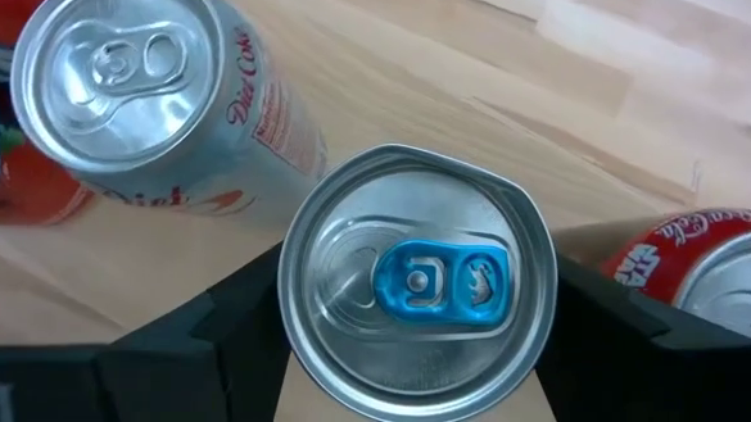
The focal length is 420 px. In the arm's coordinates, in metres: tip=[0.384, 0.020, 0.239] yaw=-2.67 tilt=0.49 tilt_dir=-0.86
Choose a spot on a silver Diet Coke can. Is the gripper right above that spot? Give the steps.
Silver Diet Coke can: pixel (134, 76)
Spot straight below the gripper: (417, 261)
Offset right in the picture ≈ -0.065 m
Offset up in the picture ≈ 0.043 m
Picture right, in the arm's axes = (cos(yaw), sin(yaw)) = (cos(-2.67), sin(-2.67)) = (-0.891, -0.454)
Picture up, in the arm's axes = (-sin(yaw), cos(yaw)) = (0.454, -0.891)
Move = offset right * picture right + offset up * picture up = -0.065 * (-0.891, -0.454) + 0.043 * (0.454, -0.891) = (0.077, -0.009) m
New position = tip + move = (0.384, 0.020) + (0.077, -0.009) = (0.461, 0.011) m
Distance to move = sqrt(0.077^2 + (-0.009)^2) = 0.078 m
Lined up (within 0.02 m)? 0.078 >= 0.02, so no
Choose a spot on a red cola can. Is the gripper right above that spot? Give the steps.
Red cola can: pixel (718, 262)
Spot straight below the gripper: (417, 261)
Offset right in the picture ≈ 0.064 m
Offset up in the picture ≈ 0.001 m
Picture right, in the arm's axes = (cos(yaw), sin(yaw)) = (cos(-2.67), sin(-2.67)) = (-0.891, -0.454)
Picture up, in the arm's axes = (-sin(yaw), cos(yaw)) = (0.454, -0.891)
Move = offset right * picture right + offset up * picture up = 0.064 * (-0.891, -0.454) + 0.001 * (0.454, -0.891) = (-0.057, -0.030) m
New position = tip + move = (0.384, 0.020) + (-0.057, -0.030) = (0.327, -0.010) m
Distance to move = sqrt((-0.057)^2 + (-0.030)^2) = 0.064 m
Lined up (within 0.02 m)? 0.064 >= 0.02, so no
